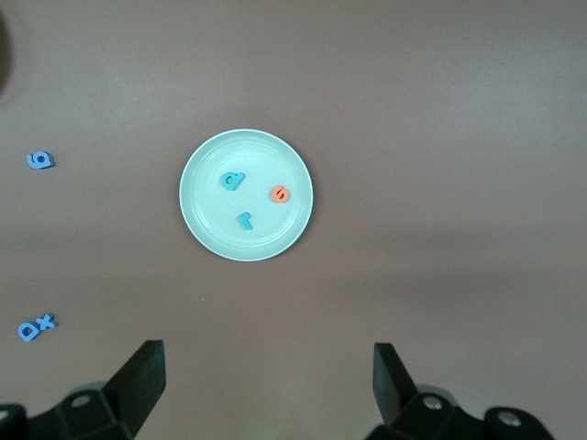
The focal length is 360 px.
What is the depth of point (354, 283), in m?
0.581
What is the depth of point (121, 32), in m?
0.505
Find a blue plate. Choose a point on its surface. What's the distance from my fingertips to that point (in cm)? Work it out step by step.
Where the fingertips would meet: at (272, 350), depth ~ 16.4 cm
Blue plate: at (233, 214), depth ~ 55.2 cm
Forward = object depth - fingertip depth = 55.2 - 16.4 = 38.8 cm
Right of the fingertips ~ -8.6 cm
Down from the fingertips ~ -7.0 cm
Distance = sqrt(forward**2 + right**2 + down**2) = sqrt(38.8**2 + (-8.6)**2 + (-7.0)**2) = 40.4 cm
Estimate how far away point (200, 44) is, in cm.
50.9
